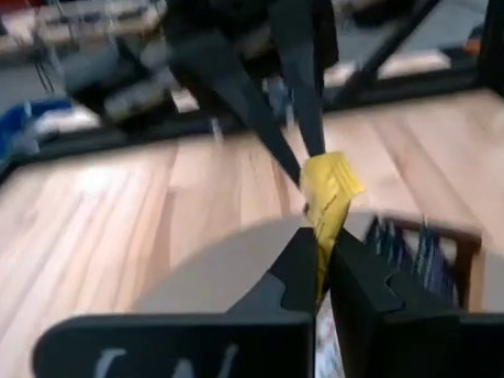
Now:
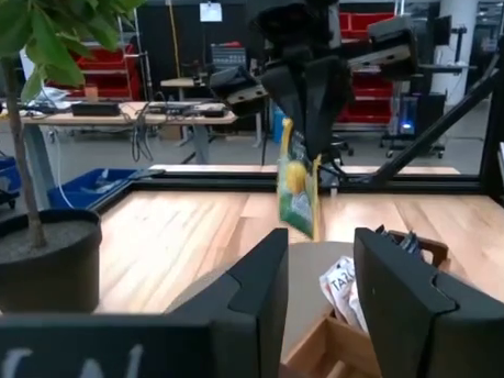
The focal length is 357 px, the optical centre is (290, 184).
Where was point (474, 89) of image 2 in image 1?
out of view
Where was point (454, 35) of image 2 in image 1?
out of view
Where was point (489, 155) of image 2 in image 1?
[491, 35]
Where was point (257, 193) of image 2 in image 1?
[190, 140]
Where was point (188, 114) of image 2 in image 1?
[98, 25]
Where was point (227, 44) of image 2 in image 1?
out of view
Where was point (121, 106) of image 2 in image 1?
[9, 26]
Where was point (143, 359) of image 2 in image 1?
on the gripper
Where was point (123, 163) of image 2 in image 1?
[46, 92]
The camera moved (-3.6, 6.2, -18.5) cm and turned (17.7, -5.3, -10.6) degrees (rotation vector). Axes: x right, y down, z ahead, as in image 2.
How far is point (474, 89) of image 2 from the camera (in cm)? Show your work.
Same point in image 1: out of view, so can't triangulate
Depth ≈ 64.5 cm
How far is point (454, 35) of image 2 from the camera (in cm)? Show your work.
Same point in image 1: out of view, so can't triangulate
Depth ≈ 397.6 cm
